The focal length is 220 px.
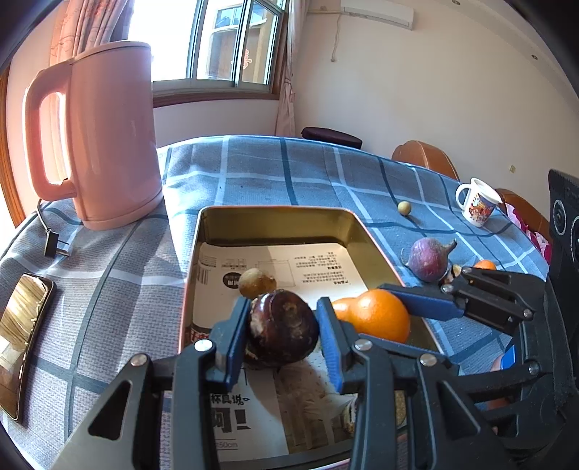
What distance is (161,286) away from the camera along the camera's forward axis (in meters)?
0.168

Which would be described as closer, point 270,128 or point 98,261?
point 98,261

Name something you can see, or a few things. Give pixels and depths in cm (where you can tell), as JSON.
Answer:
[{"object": "paper-lined metal tray", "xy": [275, 213], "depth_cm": 20.9}, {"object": "pink kettle", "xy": [109, 137], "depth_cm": 16.8}, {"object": "small brown fruit", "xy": [255, 282], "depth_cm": 15.9}, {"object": "dark maroon round fruit", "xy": [286, 336], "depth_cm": 9.5}, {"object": "mug", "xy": [478, 204]}, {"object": "phone", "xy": [22, 344]}]

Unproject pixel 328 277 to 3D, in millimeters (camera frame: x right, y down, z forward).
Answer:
(43, 28, 205)

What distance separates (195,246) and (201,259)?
0.039 metres

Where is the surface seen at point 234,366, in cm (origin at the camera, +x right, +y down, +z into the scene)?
(-1.8, 4.5, 7.4)

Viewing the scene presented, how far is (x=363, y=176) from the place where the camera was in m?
0.390

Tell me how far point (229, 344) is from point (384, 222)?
0.947 ft

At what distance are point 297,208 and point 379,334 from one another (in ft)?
0.460

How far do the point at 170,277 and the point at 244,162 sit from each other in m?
0.235

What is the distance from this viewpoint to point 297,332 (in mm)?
98

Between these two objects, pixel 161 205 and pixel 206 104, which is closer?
pixel 161 205

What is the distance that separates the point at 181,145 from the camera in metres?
0.335

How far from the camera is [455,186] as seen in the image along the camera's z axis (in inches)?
17.84

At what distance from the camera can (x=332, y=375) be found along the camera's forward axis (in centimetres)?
7.4

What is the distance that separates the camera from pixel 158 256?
19.4cm

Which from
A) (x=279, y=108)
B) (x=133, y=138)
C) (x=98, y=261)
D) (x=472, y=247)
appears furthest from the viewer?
(x=279, y=108)

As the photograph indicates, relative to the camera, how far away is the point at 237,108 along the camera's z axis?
57.98 inches
